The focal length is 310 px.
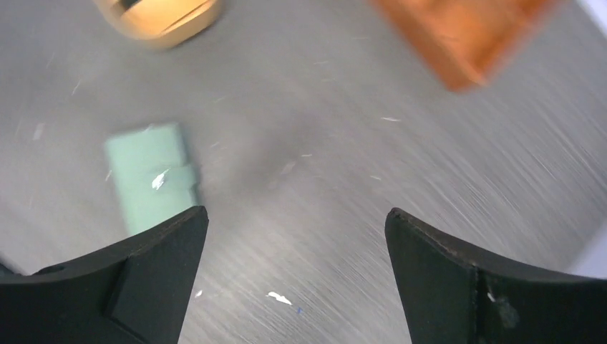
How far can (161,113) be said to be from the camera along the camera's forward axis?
330mm

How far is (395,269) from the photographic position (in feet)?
0.45

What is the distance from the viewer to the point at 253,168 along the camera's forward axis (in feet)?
1.14

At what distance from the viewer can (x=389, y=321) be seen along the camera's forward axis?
0.38m

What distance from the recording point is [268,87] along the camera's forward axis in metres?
0.35

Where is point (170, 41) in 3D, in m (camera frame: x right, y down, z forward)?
(-0.130, -0.134, 0.309)

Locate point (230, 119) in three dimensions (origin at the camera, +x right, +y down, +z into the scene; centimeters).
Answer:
(-7.7, -6.2, 34.1)

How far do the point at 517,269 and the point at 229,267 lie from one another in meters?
0.31

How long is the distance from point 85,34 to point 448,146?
426 mm

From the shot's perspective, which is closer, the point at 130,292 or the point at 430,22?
the point at 130,292

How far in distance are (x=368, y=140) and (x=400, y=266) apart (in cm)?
25.5

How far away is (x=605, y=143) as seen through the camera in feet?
1.38

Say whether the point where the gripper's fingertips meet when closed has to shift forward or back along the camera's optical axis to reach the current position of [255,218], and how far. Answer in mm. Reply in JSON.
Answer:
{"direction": "forward", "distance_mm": 199}

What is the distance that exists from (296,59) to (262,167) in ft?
0.42

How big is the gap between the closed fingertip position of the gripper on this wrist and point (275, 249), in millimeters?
215

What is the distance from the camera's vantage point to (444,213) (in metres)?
0.39

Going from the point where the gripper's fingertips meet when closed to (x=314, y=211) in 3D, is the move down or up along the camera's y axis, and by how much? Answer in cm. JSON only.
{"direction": "down", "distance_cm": 2.3}

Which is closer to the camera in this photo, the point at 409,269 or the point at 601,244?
the point at 409,269

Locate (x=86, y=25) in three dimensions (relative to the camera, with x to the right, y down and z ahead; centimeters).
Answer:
(-22.0, -15.5, 31.6)

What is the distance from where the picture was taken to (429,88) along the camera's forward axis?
377 mm

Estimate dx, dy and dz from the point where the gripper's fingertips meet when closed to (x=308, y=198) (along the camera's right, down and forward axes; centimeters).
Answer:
(1.3, 0.8, 20.8)

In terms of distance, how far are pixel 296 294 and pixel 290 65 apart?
26.2cm

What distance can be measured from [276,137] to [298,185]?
0.06m

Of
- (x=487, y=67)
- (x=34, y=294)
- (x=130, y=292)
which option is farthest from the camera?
(x=487, y=67)

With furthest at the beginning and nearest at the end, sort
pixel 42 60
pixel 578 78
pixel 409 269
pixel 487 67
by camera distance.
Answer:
pixel 578 78 > pixel 487 67 > pixel 42 60 > pixel 409 269

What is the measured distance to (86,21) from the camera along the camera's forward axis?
1.035 feet

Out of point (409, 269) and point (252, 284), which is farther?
point (252, 284)
